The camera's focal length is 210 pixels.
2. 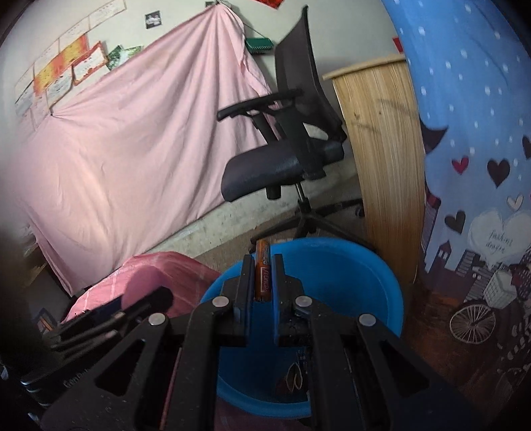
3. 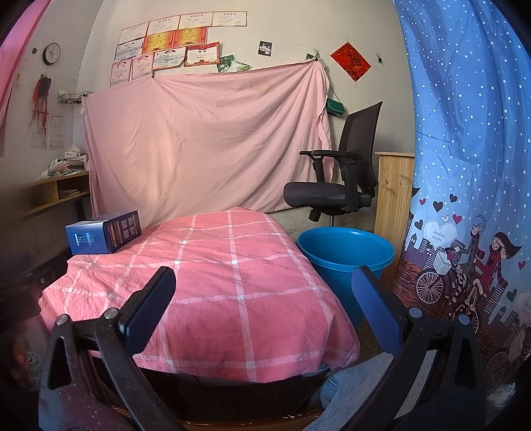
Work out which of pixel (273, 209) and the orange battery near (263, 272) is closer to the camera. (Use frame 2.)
That would be the orange battery near (263, 272).

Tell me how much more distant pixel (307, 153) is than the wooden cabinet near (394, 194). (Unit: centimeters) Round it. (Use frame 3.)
51 cm.

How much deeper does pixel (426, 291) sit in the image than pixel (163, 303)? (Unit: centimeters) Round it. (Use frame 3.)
Close to 33 cm.

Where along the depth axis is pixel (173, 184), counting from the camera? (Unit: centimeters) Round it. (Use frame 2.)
I'd say 108 cm.

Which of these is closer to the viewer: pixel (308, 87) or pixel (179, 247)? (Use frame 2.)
Pixel (308, 87) sits closer.

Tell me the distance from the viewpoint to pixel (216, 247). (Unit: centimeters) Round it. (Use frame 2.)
It's 133 cm away.

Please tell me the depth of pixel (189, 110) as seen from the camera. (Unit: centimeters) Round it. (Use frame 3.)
Its depth is about 125 cm.

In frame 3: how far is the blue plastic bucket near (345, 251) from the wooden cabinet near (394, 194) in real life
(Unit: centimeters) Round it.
Roughly 42 cm.

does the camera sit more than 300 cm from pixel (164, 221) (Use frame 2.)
No.

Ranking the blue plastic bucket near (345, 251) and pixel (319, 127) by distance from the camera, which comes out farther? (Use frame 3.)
The farther one is pixel (319, 127).

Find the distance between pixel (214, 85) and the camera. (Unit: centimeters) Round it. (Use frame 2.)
Approximately 94 cm.

